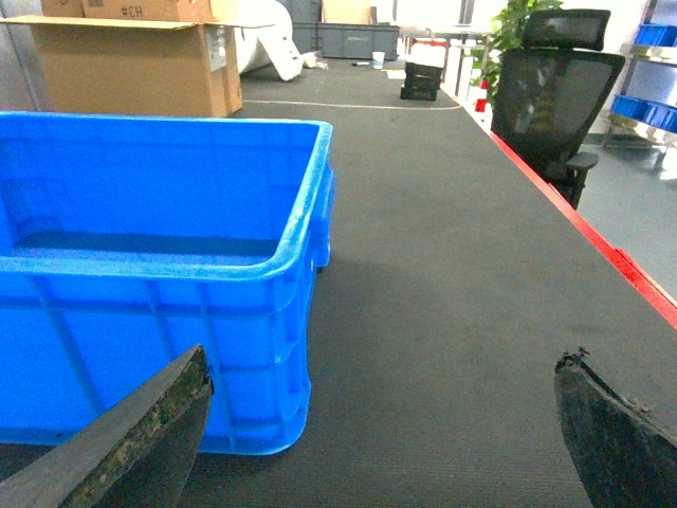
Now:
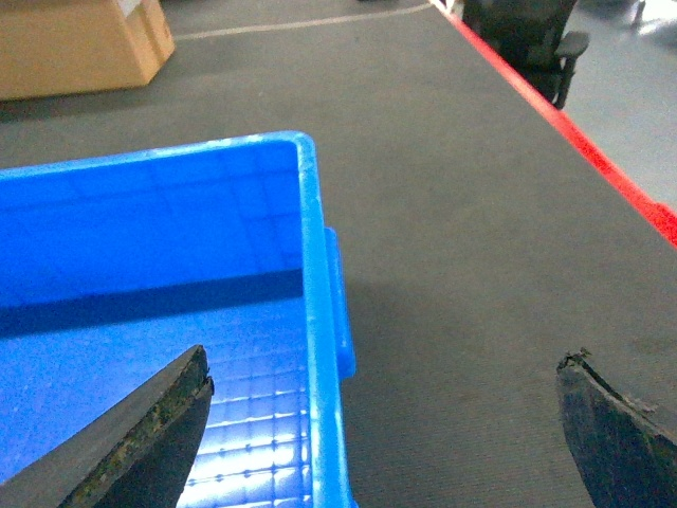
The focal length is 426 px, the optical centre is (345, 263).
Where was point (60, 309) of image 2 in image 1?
[109, 240]
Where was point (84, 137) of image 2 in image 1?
hidden
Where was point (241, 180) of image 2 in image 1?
[274, 150]
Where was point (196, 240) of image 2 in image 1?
[229, 197]
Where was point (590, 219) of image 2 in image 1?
[556, 249]
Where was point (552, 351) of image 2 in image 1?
[499, 321]
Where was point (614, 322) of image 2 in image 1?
[556, 312]
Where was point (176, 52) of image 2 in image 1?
[242, 109]
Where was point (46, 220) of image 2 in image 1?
[124, 158]
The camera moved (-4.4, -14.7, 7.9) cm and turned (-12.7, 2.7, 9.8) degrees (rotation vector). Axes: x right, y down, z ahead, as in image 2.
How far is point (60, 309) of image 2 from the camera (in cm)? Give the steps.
Match in image 1: (109, 240)
Lens distortion: small
Without the rotation = (109, 240) rotated by (12.7, -2.7, -9.8) degrees = (66, 186)
Disparity in y = 186 - 309 = -123 px
Pixels from centre = 186 - 263 = -77 px
Depth = (focal length · move down - pixels from centre · move ahead) / disparity = (426 · (-14.7) - (-77) · 7.9) / (-123) = (-6262.2 - (-608.3)) / (-123) = -5653.9 / (-123) = 46.0 cm
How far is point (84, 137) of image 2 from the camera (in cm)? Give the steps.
Match in image 1: hidden, so can't triangulate
Estimated depth ≈ 81.6 cm
